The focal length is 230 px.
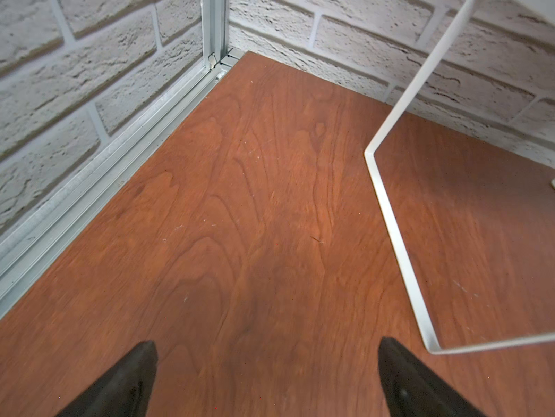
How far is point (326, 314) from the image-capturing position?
17.9 cm

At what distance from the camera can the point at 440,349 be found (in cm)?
17.8

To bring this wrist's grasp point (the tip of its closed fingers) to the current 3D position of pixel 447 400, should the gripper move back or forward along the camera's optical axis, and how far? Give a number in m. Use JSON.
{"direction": "back", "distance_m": 0.031}

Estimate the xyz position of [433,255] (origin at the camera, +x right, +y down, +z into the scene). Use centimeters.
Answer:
(15.1, 4.3, 23.2)

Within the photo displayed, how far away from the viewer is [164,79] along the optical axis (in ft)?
1.046

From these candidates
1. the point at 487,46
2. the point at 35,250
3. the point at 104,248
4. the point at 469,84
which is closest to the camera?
the point at 104,248

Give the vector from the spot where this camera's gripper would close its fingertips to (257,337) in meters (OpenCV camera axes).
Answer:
(-0.011, 0.031, 0.067)

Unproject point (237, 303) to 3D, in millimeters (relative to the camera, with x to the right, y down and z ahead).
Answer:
(-30, 66, 170)

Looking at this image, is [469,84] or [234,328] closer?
[234,328]

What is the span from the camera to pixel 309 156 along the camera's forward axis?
0.274 metres

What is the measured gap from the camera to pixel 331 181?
25.9 centimetres

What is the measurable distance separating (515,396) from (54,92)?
0.425 metres

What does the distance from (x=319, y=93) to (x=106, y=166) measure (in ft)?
0.952

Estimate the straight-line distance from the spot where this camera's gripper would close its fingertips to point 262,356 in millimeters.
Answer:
73

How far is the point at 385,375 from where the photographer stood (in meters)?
0.089

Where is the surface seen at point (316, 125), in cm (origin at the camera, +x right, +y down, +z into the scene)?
(5.0, -10.0, 30.8)

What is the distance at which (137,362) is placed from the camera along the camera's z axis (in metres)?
0.078

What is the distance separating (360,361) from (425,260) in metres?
0.116

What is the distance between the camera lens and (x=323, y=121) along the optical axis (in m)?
0.315

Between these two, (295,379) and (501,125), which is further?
(501,125)

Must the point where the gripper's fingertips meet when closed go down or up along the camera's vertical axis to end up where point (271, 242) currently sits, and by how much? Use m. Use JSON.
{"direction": "up", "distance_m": 0.024}

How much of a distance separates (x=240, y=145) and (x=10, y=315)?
21.8 cm

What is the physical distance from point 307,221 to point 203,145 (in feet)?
0.442

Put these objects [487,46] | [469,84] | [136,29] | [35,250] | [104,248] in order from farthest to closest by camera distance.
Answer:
1. [469,84]
2. [487,46]
3. [136,29]
4. [35,250]
5. [104,248]

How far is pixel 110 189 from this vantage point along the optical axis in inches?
9.52

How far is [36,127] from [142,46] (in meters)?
0.142

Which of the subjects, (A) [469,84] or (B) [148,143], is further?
(A) [469,84]
